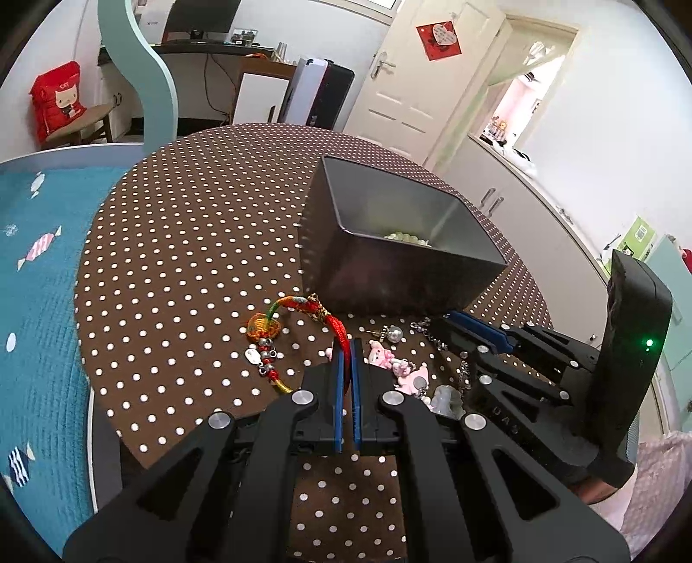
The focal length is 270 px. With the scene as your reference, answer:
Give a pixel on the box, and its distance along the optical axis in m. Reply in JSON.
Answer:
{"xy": [389, 260], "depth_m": 0.147}

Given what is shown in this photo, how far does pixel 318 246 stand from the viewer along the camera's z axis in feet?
0.511

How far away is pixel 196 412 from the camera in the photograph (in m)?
0.104

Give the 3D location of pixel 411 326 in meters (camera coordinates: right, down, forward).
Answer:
(0.049, 0.036, 0.195)

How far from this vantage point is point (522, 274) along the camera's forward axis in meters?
0.349

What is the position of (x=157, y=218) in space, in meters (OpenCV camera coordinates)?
(-0.151, -0.049, 0.169)

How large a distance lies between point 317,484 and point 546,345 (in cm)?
16.9

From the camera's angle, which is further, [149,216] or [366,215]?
[366,215]

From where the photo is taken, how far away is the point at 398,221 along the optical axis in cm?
24.6

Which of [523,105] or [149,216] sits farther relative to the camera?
[523,105]

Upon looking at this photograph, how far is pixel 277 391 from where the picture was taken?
12.8 centimetres

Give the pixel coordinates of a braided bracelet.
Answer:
(337, 328)

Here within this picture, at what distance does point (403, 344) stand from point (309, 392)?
0.117 metres

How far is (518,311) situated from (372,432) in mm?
292

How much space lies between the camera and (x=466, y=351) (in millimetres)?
152

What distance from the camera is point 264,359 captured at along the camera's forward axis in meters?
0.137

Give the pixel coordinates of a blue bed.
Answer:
(39, 303)

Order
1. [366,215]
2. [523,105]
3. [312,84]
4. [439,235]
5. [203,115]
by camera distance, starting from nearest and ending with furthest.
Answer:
[366,215] < [439,235] < [312,84] < [203,115] < [523,105]

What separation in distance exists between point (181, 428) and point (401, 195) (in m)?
0.231

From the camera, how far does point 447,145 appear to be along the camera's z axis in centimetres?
213.3
